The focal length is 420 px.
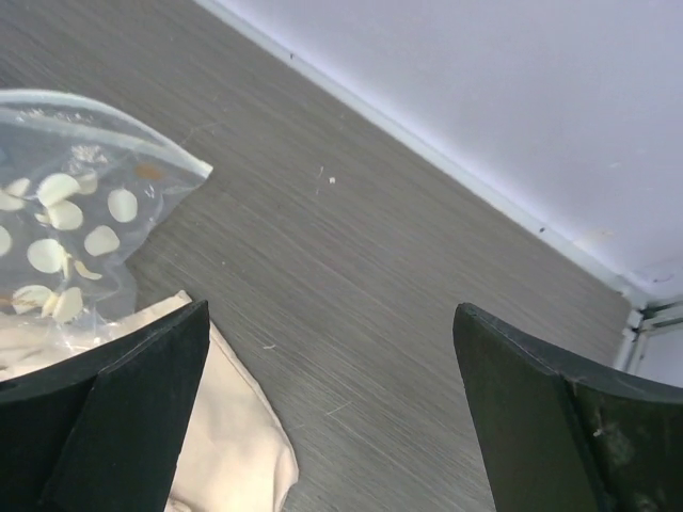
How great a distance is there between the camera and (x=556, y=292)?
1.662ft

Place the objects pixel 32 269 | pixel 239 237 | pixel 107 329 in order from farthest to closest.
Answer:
pixel 239 237 > pixel 107 329 > pixel 32 269

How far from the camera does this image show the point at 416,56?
47.1 centimetres

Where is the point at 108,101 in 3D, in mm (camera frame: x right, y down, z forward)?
(-269, -188, 490)

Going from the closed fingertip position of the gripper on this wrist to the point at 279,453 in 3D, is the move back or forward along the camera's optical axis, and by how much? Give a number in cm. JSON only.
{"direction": "forward", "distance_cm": 21.8}

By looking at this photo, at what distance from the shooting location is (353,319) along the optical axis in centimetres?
45.0

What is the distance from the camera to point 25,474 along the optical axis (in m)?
0.064

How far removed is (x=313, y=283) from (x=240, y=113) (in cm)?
23.4

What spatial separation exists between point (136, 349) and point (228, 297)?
343 mm

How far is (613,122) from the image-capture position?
40.2 centimetres

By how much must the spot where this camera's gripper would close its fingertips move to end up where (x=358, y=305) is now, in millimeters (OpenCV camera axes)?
(26, 31, 307)

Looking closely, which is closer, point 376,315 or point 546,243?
point 376,315

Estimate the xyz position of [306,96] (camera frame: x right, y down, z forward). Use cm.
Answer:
(-3.8, -21.3, 54.3)

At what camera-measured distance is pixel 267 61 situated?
0.553m

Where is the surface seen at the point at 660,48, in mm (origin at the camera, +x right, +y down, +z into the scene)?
(262, -172, 336)

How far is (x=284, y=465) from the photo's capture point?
0.366 metres

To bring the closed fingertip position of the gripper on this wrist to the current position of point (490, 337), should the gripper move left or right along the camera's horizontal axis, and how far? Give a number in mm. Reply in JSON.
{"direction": "right", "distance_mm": 45}

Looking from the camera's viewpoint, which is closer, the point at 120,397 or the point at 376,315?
the point at 120,397

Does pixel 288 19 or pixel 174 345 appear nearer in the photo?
pixel 174 345

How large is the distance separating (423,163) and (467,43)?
0.496ft

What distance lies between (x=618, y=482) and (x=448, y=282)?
428 millimetres

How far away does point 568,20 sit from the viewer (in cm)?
35.9

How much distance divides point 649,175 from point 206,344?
46.8 cm

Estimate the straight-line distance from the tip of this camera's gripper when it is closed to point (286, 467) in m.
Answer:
0.276

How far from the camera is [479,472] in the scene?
419mm

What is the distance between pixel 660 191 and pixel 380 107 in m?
0.330

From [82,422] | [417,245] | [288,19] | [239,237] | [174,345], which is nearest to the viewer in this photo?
[82,422]
